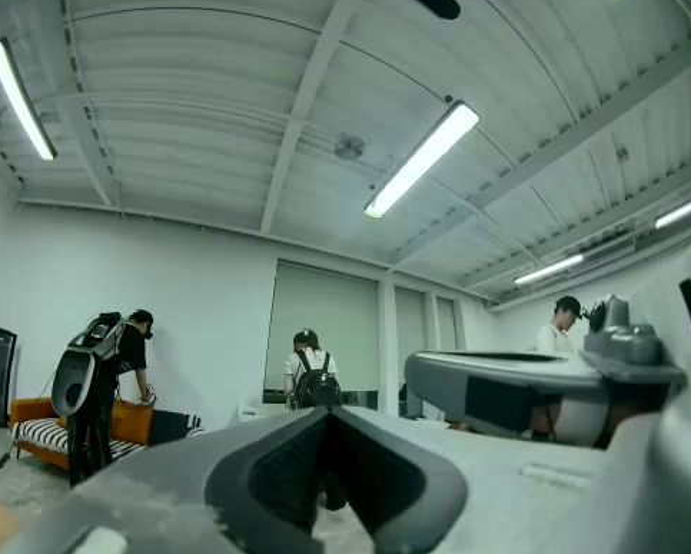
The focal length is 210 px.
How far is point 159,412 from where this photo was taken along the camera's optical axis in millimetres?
1282

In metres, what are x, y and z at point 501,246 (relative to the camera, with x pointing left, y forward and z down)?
(-2.116, 2.651, -0.438)

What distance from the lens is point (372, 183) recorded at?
193.0 cm

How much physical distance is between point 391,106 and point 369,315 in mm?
2293

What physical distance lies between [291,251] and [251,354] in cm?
128.9

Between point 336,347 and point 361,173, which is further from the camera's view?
point 336,347

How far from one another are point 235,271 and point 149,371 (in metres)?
1.35

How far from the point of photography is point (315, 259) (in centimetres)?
267.7

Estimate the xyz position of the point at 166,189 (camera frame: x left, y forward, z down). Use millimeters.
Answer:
(1856, 1787, -979)

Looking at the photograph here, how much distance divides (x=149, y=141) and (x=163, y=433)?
8.375 feet

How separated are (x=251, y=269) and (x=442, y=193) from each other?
7.013 ft

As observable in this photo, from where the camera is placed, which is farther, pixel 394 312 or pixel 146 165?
pixel 394 312

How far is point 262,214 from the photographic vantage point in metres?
2.28

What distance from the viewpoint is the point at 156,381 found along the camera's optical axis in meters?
1.43

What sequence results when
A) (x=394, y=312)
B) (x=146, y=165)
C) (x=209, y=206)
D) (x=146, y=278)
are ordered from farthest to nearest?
(x=394, y=312) > (x=209, y=206) > (x=146, y=278) > (x=146, y=165)

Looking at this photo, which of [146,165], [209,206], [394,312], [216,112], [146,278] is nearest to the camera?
[216,112]

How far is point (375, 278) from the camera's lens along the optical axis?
299.1 cm

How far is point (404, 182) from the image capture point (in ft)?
5.03

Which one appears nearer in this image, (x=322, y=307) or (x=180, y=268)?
(x=180, y=268)

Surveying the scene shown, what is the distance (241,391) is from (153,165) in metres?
2.36

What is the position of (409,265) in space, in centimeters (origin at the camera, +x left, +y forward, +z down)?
(-93.3, 310.9, -17.2)

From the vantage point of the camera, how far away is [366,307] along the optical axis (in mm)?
2878

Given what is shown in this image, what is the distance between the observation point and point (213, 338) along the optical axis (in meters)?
1.84
